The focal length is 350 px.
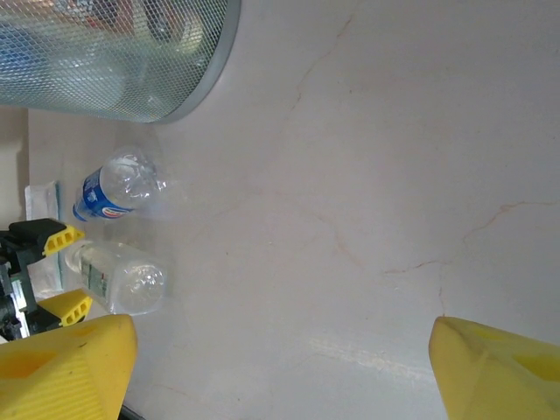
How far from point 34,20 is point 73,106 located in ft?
0.301

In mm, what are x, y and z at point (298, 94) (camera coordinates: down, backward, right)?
(-91, -273, 16)

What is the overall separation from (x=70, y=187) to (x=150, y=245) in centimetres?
21.0

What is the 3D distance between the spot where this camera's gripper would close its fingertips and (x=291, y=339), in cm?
20.3

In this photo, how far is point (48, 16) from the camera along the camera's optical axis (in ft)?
0.669

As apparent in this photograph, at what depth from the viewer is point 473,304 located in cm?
20.6

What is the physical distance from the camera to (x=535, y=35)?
0.608ft

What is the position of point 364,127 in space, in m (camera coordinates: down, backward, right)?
(-0.058, -0.243, 0.061)

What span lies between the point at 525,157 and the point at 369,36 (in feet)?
0.419

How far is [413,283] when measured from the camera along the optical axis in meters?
0.226

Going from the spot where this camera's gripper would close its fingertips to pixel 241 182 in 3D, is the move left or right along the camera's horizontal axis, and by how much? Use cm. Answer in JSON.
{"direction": "left", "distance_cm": 3.5}

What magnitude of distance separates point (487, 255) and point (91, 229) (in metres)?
0.467

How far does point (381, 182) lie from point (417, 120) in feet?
0.151

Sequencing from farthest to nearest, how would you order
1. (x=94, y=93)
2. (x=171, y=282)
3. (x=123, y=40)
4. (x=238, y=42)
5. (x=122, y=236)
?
(x=122, y=236), (x=171, y=282), (x=238, y=42), (x=94, y=93), (x=123, y=40)

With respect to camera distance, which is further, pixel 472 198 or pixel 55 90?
pixel 55 90

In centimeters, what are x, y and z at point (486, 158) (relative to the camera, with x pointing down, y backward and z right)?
(-3.0, -20.0, 12.2)

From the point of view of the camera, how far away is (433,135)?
0.217 meters

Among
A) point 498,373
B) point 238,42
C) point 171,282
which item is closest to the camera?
point 498,373

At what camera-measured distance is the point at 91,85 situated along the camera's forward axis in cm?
26.6

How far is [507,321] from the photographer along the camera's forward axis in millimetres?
196

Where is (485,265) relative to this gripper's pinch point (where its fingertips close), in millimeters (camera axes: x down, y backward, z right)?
(-1, -108, 121)

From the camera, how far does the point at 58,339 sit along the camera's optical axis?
7.5 cm

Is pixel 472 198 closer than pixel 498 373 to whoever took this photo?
No

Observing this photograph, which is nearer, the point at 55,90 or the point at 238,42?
the point at 55,90

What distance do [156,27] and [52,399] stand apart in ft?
0.851

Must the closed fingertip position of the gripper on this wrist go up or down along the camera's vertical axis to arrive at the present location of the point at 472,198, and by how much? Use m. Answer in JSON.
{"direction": "up", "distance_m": 0.041}

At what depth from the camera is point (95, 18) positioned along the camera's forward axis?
0.222 m
